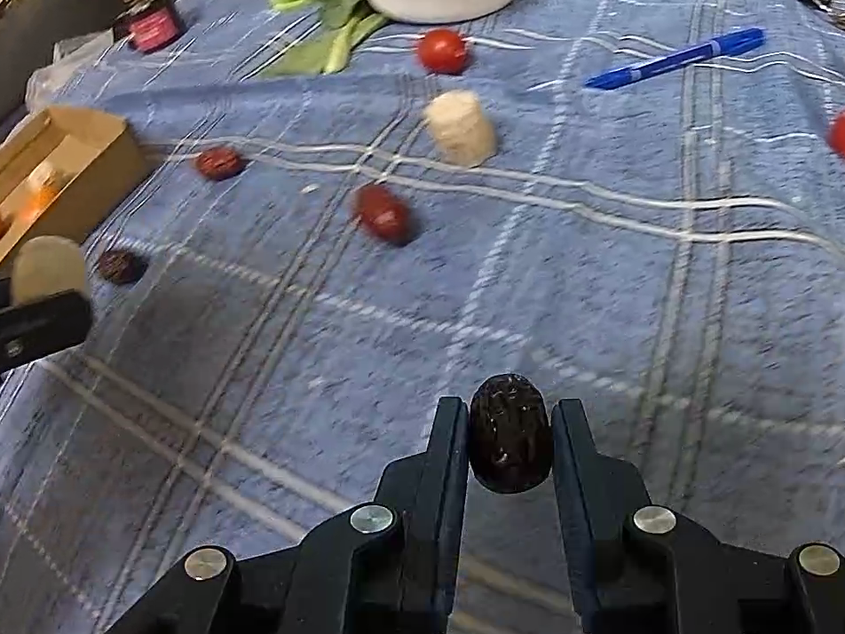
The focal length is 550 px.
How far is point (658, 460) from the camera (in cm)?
15.1
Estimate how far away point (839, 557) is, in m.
0.06
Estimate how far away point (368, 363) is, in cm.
18.7
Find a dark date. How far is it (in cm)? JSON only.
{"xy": [510, 435], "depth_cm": 11.9}
